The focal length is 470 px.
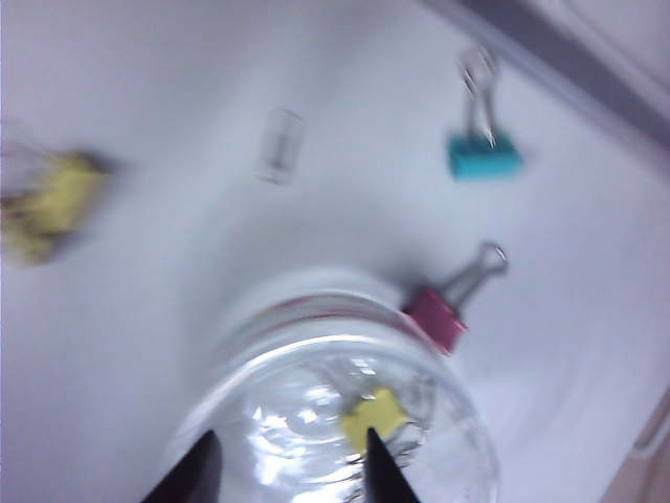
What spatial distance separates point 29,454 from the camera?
19.2cm

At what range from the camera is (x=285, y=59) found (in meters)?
0.19

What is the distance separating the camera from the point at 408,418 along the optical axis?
0.21 m

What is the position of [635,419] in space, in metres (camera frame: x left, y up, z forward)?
(-0.141, -0.081, 0.228)

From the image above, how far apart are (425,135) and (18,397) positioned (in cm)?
19.4

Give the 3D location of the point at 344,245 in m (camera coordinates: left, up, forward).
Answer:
(-0.002, 0.002, 0.198)

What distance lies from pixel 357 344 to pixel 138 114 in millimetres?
126

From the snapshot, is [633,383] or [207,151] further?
[633,383]

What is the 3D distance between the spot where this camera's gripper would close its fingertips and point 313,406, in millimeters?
113

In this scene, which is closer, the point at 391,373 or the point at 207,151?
the point at 207,151

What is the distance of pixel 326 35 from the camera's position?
18.8 centimetres

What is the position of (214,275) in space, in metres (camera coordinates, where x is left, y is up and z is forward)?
(0.051, -0.010, 0.193)

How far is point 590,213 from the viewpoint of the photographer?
0.692 feet

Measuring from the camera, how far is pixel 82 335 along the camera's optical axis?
0.620 ft

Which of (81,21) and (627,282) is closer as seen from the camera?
(81,21)

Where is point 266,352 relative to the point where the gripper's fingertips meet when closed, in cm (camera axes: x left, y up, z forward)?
(2.2, -0.6, 10.2)

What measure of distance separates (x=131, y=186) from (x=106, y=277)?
37 mm

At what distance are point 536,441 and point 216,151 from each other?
0.19m

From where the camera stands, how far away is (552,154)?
8.08 inches

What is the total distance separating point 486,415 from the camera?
0.22m

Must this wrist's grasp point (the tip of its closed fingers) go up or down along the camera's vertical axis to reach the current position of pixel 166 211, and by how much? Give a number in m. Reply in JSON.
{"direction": "up", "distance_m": 0.052}

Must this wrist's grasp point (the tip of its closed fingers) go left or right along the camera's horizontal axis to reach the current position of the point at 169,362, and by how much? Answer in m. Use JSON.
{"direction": "left", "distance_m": 0.061}

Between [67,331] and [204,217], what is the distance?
70 millimetres

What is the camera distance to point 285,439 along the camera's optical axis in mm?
205

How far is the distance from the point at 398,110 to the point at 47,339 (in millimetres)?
166
